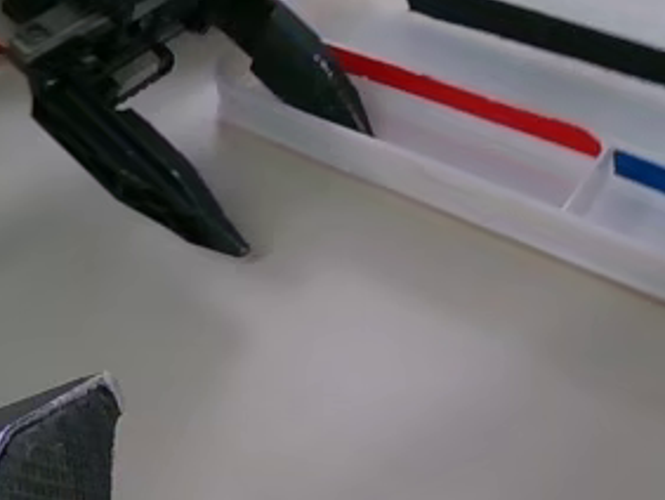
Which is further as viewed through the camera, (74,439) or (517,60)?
(517,60)

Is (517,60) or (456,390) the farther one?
(517,60)

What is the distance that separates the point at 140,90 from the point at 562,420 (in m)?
0.186

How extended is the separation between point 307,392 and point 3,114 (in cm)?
15.8

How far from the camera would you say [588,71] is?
0.344 metres

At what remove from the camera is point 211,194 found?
10.99 inches

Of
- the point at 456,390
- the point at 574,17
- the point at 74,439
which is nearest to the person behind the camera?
the point at 74,439

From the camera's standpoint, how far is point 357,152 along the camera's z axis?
0.978 feet

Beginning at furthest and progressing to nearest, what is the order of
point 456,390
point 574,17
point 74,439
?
point 574,17, point 456,390, point 74,439

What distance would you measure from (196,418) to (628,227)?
14.7 cm

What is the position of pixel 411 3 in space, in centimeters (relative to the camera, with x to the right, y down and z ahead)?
(3.0, -9.2, 35.9)

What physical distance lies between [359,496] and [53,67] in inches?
6.01

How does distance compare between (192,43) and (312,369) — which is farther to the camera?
(192,43)

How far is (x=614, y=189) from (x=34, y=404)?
0.815 ft

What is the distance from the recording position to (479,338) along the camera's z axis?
0.850ft

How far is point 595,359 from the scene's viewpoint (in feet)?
0.839

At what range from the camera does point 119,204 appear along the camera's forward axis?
0.295 m

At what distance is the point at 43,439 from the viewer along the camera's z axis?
0.272 ft

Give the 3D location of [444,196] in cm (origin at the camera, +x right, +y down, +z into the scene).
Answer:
(3.4, -1.6, 28.9)

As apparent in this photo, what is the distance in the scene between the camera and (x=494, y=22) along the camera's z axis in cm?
34.5

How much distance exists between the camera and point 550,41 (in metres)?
0.337

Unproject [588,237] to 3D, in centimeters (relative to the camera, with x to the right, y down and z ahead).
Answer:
(7.4, -0.3, 27.1)

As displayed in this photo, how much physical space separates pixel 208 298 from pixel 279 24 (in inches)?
3.89
